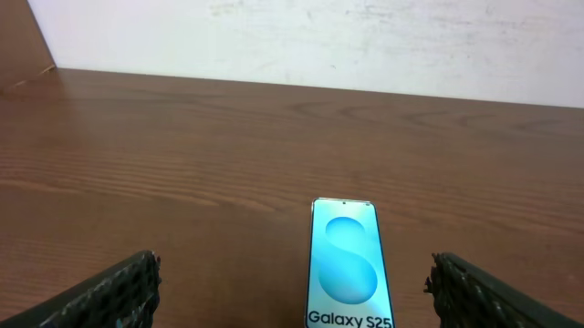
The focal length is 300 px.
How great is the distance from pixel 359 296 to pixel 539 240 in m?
0.217

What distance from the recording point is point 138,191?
34.0 centimetres

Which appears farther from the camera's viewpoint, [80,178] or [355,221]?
[80,178]

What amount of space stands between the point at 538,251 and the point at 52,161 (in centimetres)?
57.0

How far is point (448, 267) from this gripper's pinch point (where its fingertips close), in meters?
0.047

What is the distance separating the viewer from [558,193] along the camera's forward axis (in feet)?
1.225

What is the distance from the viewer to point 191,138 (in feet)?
1.422

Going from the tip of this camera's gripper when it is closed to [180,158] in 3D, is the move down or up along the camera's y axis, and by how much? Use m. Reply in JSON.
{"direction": "up", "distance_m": 0.041}

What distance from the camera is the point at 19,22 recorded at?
54.4cm

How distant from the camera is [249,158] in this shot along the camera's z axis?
401 millimetres

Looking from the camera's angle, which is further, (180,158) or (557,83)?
(557,83)

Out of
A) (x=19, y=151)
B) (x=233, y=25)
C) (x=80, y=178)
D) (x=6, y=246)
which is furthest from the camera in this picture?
(x=233, y=25)

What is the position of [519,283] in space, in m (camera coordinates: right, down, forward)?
(0.206, 0.109, 0.268)

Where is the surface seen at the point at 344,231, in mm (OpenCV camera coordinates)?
(50, 68, 297)

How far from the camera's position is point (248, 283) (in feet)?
0.841

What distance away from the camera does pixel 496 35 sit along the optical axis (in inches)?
20.85

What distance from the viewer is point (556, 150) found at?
456 millimetres

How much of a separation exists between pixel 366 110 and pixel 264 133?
0.647 feet

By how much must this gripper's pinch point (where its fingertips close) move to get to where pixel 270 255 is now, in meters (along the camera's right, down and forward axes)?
(-0.022, 0.052, 0.185)

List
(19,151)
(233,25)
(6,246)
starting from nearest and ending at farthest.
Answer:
(6,246) → (19,151) → (233,25)

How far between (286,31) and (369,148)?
284 millimetres

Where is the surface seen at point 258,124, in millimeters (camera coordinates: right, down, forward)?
(-57, -64, 475)

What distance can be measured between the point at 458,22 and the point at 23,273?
683mm

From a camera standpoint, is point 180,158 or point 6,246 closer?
point 6,246

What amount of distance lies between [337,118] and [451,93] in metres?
0.272

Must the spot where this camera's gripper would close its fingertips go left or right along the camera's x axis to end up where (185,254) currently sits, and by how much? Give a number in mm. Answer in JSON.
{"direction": "left", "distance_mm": 101}

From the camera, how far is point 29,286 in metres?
0.245
